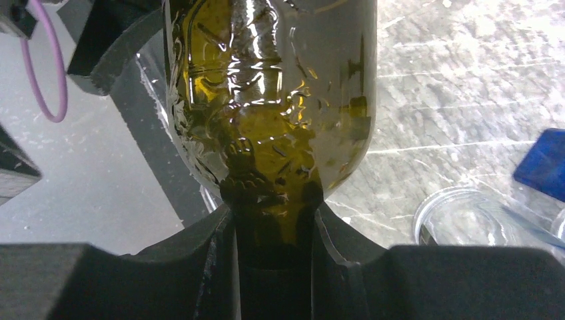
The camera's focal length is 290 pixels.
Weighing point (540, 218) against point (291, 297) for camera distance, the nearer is point (291, 297).
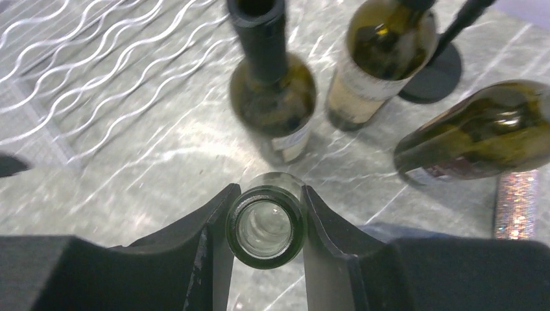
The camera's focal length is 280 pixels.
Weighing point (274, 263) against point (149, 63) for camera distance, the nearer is point (274, 263).
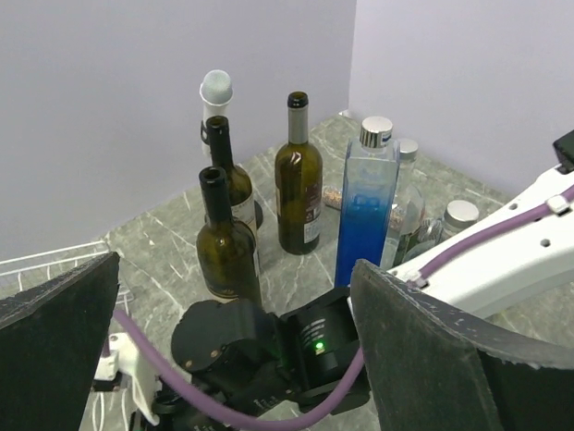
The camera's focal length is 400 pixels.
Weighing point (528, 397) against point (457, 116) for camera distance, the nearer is point (528, 397).
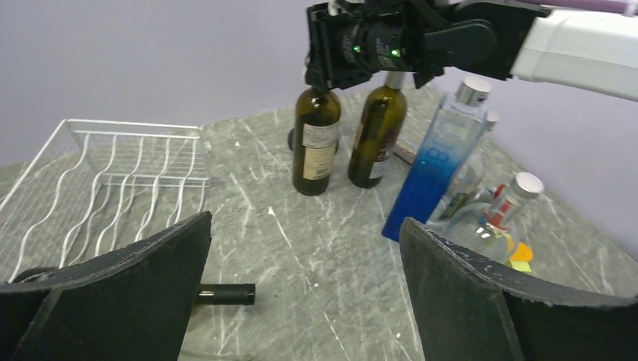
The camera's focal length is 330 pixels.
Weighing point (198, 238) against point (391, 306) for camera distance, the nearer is point (198, 238).
